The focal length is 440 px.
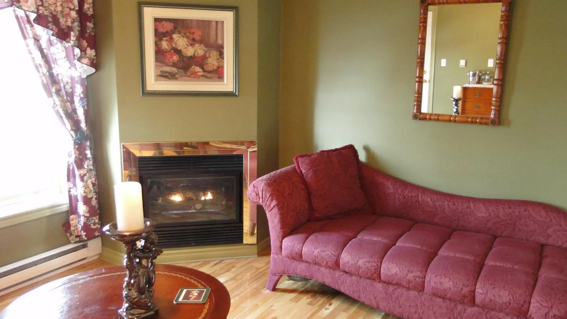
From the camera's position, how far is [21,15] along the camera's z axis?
266 centimetres

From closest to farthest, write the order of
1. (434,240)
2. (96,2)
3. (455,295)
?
(455,295), (434,240), (96,2)

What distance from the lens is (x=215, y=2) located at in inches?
118

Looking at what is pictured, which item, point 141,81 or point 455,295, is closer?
point 455,295

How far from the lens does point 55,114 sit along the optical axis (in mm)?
2910

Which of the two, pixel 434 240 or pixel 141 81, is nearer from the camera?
pixel 434 240

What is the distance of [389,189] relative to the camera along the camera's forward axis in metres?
3.06

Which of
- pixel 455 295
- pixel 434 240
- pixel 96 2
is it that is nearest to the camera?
pixel 455 295

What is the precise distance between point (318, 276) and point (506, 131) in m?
1.48

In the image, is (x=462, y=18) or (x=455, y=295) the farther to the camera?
(x=462, y=18)

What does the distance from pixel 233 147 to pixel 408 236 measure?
1.37m

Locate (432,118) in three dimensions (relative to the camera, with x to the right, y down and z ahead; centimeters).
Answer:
(100, -27, 295)

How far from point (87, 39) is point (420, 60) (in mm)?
2232

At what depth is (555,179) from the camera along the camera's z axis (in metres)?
2.61

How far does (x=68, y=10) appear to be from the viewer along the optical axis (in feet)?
9.21

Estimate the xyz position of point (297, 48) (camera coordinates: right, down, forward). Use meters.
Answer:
(0.11, -0.87, 3.45)

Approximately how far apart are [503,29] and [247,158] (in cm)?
187

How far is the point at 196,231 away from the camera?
3.25 meters

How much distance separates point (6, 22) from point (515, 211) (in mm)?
3365

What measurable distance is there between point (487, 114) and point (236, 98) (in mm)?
1685

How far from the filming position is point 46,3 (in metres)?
2.69

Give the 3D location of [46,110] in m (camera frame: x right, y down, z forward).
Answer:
(-1.64, -0.34, 3.02)

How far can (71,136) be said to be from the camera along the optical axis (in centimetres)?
299
